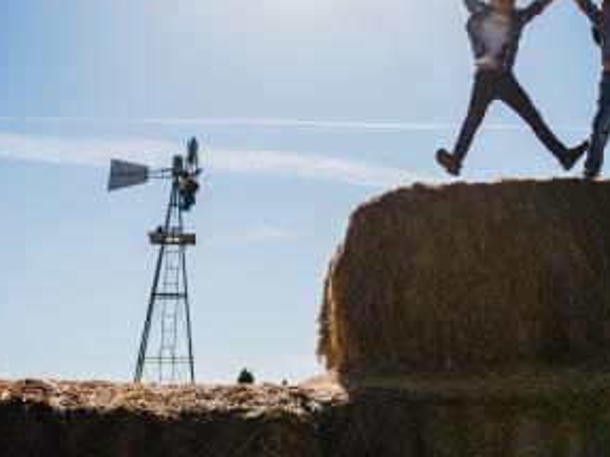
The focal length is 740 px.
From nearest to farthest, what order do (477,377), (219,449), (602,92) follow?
1. (219,449)
2. (477,377)
3. (602,92)

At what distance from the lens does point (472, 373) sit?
591cm

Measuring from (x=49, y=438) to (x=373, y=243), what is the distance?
3026mm

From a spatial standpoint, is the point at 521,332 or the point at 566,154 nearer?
the point at 521,332

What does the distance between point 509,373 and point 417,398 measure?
3.74 ft

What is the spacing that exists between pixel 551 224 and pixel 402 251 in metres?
1.34

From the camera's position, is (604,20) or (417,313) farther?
(604,20)

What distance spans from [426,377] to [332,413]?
125 centimetres

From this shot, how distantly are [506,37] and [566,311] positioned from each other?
3.31m

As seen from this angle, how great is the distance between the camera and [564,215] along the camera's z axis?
20.8 feet

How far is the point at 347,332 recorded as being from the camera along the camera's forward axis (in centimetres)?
663

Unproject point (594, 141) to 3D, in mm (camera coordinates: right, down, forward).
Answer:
(3110, -928, 7577)

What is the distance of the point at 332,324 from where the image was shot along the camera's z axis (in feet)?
23.7

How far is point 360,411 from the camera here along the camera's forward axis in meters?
4.90

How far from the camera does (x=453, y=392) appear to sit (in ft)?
16.7

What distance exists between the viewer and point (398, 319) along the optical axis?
644 cm

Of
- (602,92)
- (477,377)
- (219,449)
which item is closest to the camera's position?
(219,449)

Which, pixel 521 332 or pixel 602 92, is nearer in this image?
pixel 521 332

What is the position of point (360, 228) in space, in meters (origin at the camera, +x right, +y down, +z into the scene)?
(0.51, 0.00, 6.72)

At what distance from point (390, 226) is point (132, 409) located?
2.75m

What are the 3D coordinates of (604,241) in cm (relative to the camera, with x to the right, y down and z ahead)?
(266, 13, 629)

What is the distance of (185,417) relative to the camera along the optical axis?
15.6ft

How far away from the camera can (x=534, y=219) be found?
6.33 meters
